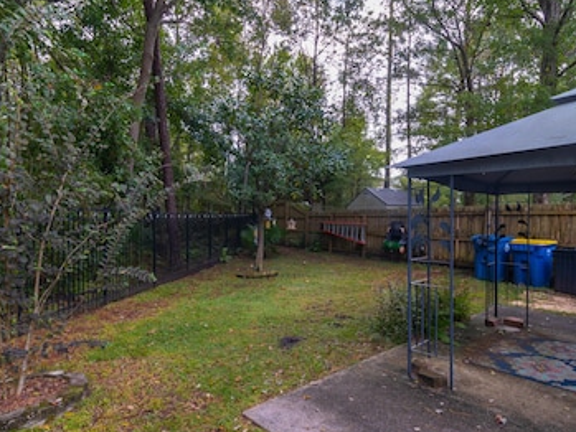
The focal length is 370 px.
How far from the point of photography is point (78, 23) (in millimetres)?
8155

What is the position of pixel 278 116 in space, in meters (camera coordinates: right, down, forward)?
(-0.19, -2.25, 8.55)

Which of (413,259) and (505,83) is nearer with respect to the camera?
(413,259)

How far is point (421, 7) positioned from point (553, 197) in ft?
33.0

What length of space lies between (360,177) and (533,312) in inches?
476

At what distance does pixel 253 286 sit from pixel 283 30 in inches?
407

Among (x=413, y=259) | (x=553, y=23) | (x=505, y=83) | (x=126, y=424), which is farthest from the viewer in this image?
(x=505, y=83)

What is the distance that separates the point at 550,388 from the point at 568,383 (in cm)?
23

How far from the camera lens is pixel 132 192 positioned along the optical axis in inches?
130

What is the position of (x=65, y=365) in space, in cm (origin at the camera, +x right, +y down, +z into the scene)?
(-209, 142, 362)

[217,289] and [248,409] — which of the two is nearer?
[248,409]

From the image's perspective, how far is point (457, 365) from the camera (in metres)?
3.48

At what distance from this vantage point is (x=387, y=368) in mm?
3444

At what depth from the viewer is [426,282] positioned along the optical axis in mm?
3632

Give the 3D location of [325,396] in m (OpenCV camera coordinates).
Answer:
(0.31, 1.44, 2.93)

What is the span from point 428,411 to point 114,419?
2.27 meters

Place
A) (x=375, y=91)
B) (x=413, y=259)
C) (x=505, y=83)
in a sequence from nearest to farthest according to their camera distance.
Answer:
(x=413, y=259) < (x=505, y=83) < (x=375, y=91)

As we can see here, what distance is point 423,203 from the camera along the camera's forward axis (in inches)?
146

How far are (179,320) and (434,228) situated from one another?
234 inches

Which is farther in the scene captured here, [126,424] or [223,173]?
[223,173]

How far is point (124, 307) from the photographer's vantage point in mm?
5936

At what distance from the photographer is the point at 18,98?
2747mm

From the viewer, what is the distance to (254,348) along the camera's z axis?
4044 millimetres
